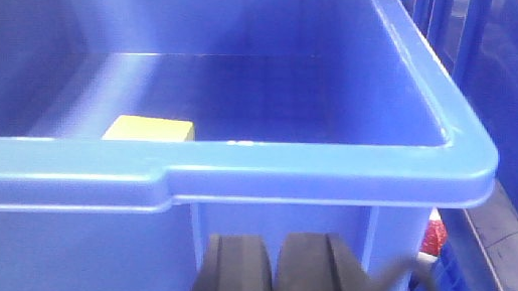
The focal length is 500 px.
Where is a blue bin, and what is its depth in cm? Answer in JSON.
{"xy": [257, 28], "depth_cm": 61.0}
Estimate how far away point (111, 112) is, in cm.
51.6
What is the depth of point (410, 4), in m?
0.705
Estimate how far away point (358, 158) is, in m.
0.178
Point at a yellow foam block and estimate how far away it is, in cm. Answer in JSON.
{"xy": [128, 127], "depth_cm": 38.1}
